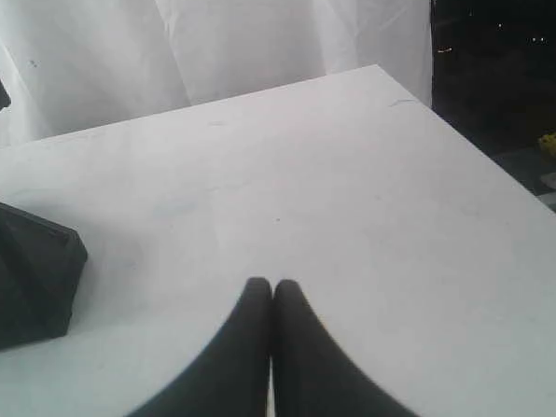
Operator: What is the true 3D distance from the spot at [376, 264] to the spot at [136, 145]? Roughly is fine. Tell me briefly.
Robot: The distance is about 39 centimeters.
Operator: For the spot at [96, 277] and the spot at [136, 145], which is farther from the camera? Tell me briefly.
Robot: The farther one is the spot at [136, 145].
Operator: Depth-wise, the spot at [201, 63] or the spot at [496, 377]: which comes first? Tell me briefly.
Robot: The spot at [496, 377] is closest.
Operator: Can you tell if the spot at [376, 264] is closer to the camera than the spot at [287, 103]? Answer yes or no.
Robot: Yes.
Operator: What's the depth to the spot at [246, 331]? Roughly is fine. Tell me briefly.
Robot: It's 9 centimeters away.
